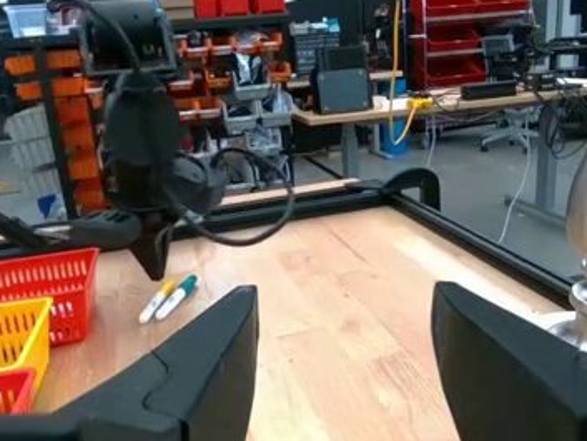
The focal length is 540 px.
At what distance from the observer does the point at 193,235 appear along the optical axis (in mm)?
727

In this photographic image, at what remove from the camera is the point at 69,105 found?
2560mm

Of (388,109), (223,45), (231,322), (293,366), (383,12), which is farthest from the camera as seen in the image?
(383,12)

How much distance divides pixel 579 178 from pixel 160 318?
1.236ft

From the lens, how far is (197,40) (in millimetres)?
2203

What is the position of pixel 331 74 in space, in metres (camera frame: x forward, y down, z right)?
(2.323, -0.635, 0.166)

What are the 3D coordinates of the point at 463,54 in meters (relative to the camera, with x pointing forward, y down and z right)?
(4.449, -1.386, 1.413)

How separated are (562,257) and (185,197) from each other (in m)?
2.37

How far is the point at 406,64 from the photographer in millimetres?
4468

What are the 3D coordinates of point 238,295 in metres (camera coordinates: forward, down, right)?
(0.099, 0.014, -0.010)

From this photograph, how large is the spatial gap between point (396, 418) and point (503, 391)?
0.30 meters

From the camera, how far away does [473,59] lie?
178.64 inches

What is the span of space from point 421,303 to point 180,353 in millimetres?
450

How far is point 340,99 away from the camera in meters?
2.36

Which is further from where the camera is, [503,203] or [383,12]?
[383,12]

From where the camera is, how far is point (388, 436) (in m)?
0.34

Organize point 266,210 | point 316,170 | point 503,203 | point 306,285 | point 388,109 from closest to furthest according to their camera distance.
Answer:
point 306,285, point 266,210, point 388,109, point 503,203, point 316,170

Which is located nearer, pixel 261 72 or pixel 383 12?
pixel 261 72

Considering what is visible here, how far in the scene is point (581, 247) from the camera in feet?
1.04

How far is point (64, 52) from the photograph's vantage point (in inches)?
97.11

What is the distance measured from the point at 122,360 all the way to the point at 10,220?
0.33 m

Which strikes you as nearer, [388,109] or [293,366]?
[293,366]

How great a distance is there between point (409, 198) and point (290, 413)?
1.536 ft
